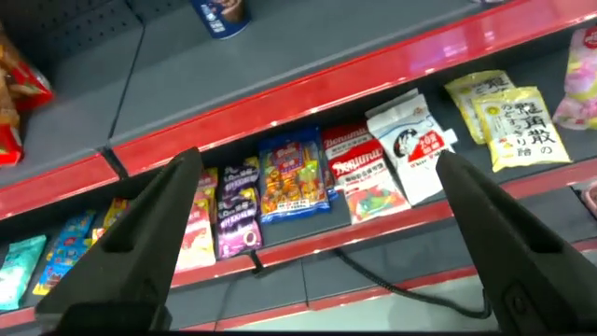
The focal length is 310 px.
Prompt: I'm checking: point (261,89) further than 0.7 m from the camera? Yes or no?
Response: no

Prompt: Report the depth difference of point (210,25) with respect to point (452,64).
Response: Estimated 0.102 m.

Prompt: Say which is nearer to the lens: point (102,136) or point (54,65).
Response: point (102,136)

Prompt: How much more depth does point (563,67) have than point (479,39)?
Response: Point (563,67) sits 0.393 m further back.

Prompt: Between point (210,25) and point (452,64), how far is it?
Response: 0.303 m

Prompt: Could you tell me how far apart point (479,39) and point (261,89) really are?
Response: approx 0.222 m

